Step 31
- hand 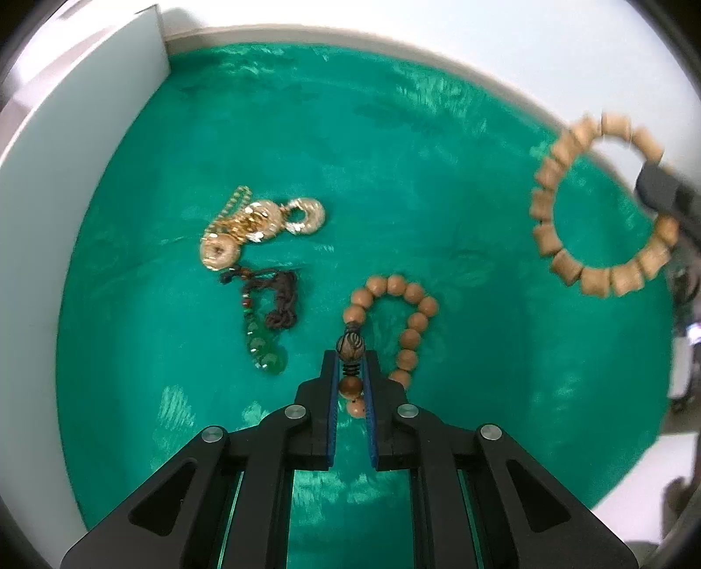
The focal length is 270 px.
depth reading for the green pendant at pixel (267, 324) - 13.4cm
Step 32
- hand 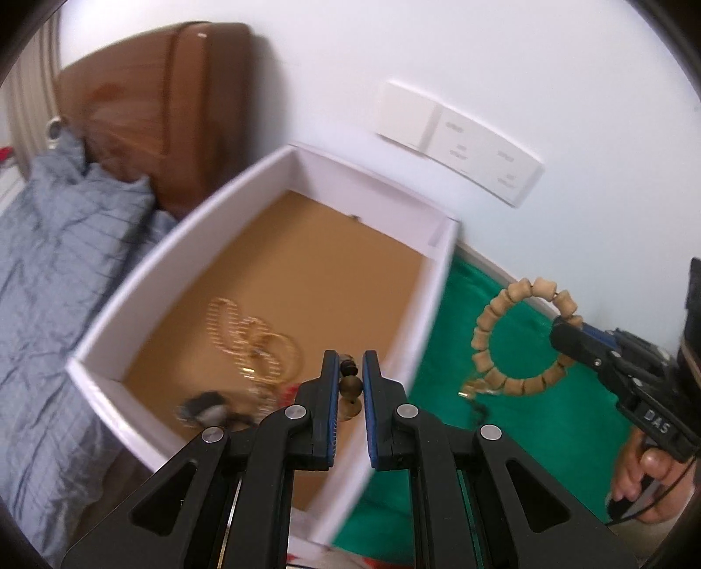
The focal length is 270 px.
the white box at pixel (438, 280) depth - 32.6cm
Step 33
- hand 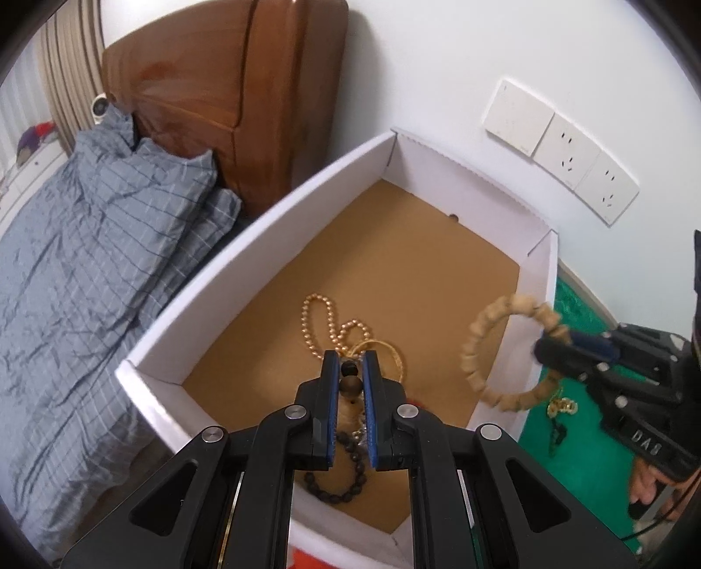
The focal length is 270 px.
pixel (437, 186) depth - 40.6cm
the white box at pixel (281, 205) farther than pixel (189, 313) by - 5.4cm
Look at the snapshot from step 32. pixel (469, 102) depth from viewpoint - 28.6cm
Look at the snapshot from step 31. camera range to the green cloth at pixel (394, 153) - 18.0cm
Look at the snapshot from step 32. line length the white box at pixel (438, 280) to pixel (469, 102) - 26.4cm
